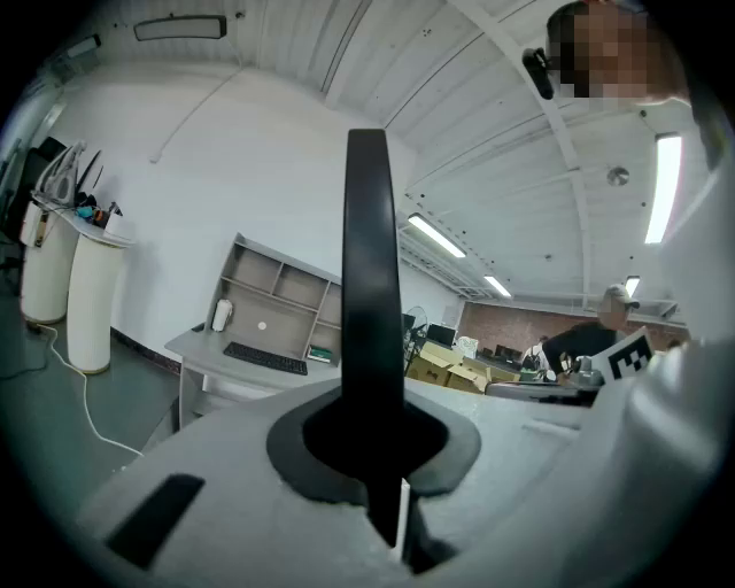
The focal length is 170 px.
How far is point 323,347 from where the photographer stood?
4.019 ft

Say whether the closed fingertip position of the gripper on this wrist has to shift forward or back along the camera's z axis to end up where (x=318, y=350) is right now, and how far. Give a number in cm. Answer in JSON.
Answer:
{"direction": "forward", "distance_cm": 101.7}

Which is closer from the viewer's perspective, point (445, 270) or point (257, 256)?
point (257, 256)

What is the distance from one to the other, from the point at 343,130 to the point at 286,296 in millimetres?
1455

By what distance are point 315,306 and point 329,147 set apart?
124.4 centimetres

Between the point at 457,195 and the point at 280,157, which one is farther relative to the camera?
the point at 457,195

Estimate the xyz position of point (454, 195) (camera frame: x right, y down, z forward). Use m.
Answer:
(1.171, -1.304, 2.044)

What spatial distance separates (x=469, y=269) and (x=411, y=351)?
2.934 meters

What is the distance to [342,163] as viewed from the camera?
1.184 metres

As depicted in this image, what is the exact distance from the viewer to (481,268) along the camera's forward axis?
11.306 ft

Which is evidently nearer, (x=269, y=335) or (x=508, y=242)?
(x=269, y=335)

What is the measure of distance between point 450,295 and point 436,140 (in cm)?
512.9

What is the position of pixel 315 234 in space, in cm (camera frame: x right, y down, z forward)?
(-36.6, -39.4, 114.3)

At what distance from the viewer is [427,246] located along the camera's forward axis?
3561 millimetres

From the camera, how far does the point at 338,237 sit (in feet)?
3.997

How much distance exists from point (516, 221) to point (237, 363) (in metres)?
3.251

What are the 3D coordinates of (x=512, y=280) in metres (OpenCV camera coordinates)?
(3.627, -0.268, 3.609)

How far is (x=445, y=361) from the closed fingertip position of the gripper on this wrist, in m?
2.668

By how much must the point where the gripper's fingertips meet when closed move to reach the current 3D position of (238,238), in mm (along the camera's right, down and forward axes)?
(-753, -360, 729)

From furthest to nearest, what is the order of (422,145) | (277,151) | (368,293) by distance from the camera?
(422,145), (277,151), (368,293)

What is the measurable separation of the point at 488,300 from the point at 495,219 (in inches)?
152.23

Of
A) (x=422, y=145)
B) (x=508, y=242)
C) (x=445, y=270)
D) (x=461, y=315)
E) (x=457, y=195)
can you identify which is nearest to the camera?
(x=422, y=145)

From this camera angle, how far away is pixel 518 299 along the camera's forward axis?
4193mm

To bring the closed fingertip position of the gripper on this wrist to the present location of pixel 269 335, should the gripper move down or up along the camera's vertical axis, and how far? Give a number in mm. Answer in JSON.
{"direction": "down", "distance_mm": 244}

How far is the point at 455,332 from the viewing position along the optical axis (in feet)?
8.834

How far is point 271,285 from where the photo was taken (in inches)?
40.74

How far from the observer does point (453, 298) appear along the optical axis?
18.858ft
